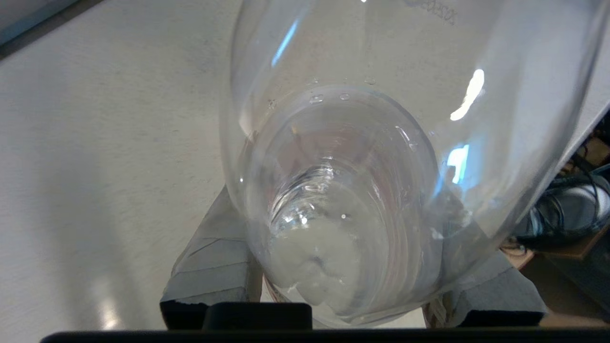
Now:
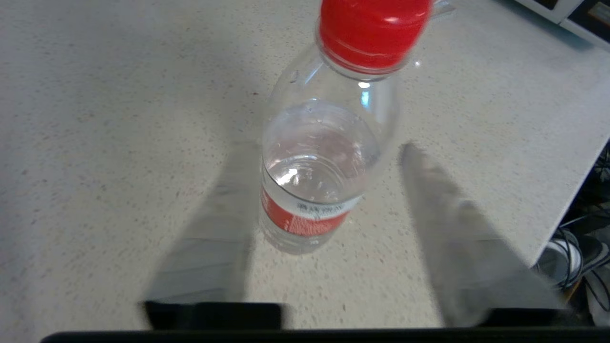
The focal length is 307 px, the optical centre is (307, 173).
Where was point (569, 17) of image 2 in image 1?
out of view
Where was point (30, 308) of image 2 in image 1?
[139, 279]
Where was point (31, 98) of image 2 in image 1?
[107, 132]
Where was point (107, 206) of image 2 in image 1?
[172, 209]
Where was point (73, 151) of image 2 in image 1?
[142, 170]
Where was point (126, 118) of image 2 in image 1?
[173, 139]
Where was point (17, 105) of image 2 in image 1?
[100, 139]
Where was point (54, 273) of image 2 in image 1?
[147, 257]
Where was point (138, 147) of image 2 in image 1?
[185, 162]
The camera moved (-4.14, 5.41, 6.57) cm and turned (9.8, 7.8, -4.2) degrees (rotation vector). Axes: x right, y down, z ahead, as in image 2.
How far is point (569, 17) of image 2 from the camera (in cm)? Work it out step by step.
In image 1: out of view, so can't triangulate
Depth ≈ 41.2 cm
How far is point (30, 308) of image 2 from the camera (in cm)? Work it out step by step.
In image 1: (139, 279)
Lens distortion: small
Without the rotation = (139, 279) rotated by (-9.8, -7.8, 4.2) degrees = (52, 339)
Parallax in y = 339 - 308 = 31 px
Pixels from centre = 339 - 173 = 166 px
Depth = (focal length × move down - pixels from centre × move ahead) / parallax = (307 × 5.41 - 166 × 6.57) / 31 = (1660.87 - 1090.62) / 31 = 570.25 / 31 = 18.4 cm
